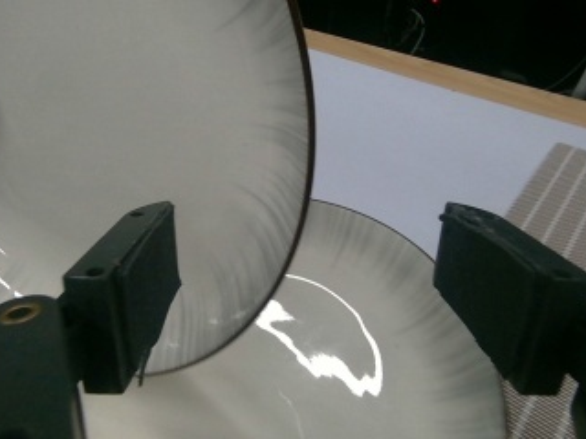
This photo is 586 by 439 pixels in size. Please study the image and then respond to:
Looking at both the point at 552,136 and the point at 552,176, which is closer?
the point at 552,176

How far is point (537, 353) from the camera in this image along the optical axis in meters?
0.071

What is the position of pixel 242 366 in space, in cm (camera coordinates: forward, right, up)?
(17.8, -2.3, -6.6)

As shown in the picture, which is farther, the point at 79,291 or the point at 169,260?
the point at 169,260

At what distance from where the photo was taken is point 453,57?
161.8 centimetres

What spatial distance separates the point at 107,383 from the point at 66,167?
10.5cm

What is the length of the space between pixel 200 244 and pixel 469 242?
85 mm

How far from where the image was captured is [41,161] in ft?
0.479

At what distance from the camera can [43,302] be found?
0.064 metres

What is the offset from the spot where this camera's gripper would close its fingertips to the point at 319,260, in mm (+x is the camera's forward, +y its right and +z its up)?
(94, 10, -15)

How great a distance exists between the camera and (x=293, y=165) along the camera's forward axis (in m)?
0.111

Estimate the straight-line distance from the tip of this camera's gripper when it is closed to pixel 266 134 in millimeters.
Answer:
33

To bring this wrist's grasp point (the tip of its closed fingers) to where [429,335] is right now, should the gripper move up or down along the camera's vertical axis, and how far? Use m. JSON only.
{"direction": "down", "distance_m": 0.042}

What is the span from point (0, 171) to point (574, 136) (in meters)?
0.381

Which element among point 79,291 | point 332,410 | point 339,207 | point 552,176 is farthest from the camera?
point 552,176

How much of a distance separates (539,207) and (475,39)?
1.515 meters

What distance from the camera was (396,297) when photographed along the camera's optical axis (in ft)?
0.606

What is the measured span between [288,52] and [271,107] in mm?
15

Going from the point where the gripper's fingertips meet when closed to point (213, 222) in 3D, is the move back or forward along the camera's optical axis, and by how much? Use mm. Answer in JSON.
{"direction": "forward", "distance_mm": 20}

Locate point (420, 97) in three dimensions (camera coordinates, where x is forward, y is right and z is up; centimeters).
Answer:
(37.2, 11.7, 11.3)

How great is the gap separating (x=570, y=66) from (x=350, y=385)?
5.415 feet

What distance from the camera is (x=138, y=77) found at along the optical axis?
0.124 meters

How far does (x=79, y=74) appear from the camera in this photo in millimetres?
129

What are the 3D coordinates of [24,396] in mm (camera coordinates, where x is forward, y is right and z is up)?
(47, -33, -21)

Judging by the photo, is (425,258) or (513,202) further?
(513,202)

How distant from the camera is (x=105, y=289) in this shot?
0.211 feet

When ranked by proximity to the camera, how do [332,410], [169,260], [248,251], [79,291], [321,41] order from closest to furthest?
1. [79,291]
2. [169,260]
3. [248,251]
4. [332,410]
5. [321,41]
